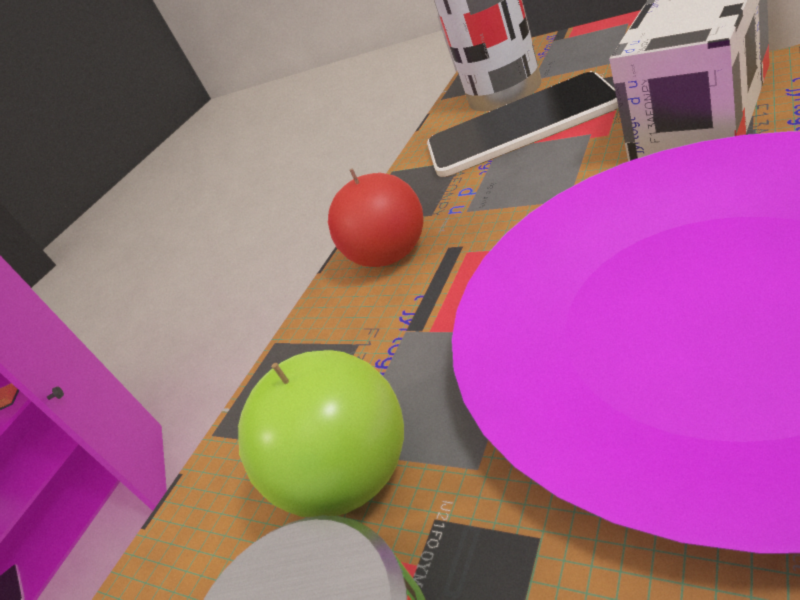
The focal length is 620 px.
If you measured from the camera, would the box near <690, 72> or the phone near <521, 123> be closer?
the box

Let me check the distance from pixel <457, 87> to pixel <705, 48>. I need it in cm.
31.1 cm

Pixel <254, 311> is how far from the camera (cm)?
216.8 cm

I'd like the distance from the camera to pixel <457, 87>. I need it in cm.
61.2 cm

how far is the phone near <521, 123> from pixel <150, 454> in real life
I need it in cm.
151.7 cm

